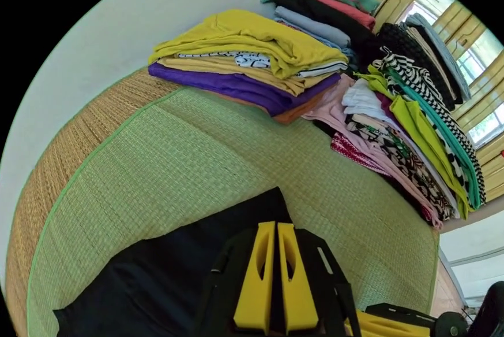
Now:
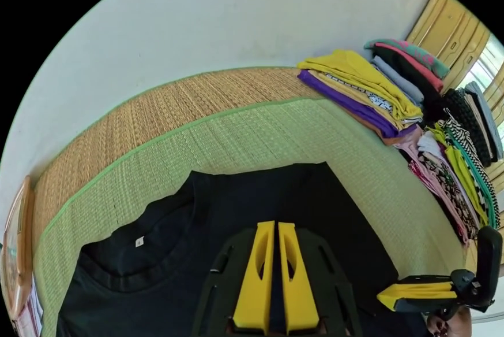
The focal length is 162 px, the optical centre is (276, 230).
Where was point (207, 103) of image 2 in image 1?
[50, 189]
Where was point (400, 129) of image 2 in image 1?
[298, 91]
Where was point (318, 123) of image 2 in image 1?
[153, 146]
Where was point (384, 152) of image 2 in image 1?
[281, 139]
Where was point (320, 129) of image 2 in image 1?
[154, 157]
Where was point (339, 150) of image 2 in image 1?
[179, 185]
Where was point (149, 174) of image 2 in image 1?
out of view
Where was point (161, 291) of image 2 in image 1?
out of view
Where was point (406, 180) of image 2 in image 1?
[325, 174]
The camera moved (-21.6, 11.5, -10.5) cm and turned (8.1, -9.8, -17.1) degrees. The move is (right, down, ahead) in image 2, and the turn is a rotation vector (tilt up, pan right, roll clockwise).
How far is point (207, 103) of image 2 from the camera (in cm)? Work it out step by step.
Match in image 1: (50, 189)
Lens distortion: too large to triangulate
Depth by eye ≈ 29.1 cm
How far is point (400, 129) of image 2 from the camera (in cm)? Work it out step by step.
Match in image 1: (298, 91)
Lens distortion: too large to triangulate
Depth by eye ≈ 31.4 cm
